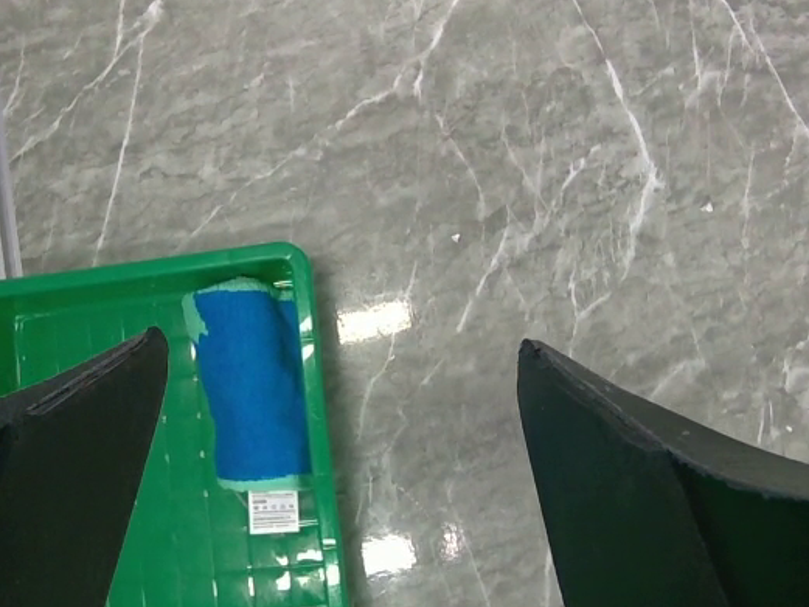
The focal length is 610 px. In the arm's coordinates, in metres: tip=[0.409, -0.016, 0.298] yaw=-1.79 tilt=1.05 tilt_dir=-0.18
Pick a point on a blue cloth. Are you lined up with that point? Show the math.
Blue cloth: pixel (244, 328)
Where the gripper would land, going straight down: (383, 369)
Offset right in the picture ~ -0.086 m
Offset up in the picture ~ 0.023 m
Picture right, in the arm's axes = (cos(yaw), sin(yaw)) = (cos(-1.79), sin(-1.79)) = (-0.217, -0.976)
Picture up, in the arm's axes = (-sin(yaw), cos(yaw)) = (0.976, -0.217)
Move = offset right * picture right + offset up * picture up = -0.086 * (-0.217, -0.976) + 0.023 * (0.976, -0.217) = (0.041, 0.079) m
New position = tip + move = (0.409, -0.016) + (0.041, 0.079) = (0.450, 0.063) m
Distance to move = sqrt(0.041**2 + 0.079**2) = 0.089 m
Lined up (within 0.02 m)? 0.089 >= 0.02, so no
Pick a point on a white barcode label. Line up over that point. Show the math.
White barcode label: pixel (270, 509)
Where the gripper would land, going straight down: (383, 369)
Offset right in the picture ~ -0.065 m
Offset up in the picture ~ -0.087 m
Picture right, in the arm's axes = (cos(yaw), sin(yaw)) = (cos(-1.79), sin(-1.79)) = (-0.217, -0.976)
Picture up, in the arm's axes = (-sin(yaw), cos(yaw)) = (0.976, -0.217)
Move = offset right * picture right + offset up * picture up = -0.065 * (-0.217, -0.976) + (-0.087) * (0.976, -0.217) = (-0.071, 0.082) m
New position = tip + move = (0.409, -0.016) + (-0.071, 0.082) = (0.338, 0.066) m
Distance to move = sqrt((-0.071)**2 + 0.082**2) = 0.108 m
Lined up before moving (within 0.02 m)? 0.108 >= 0.02, so no
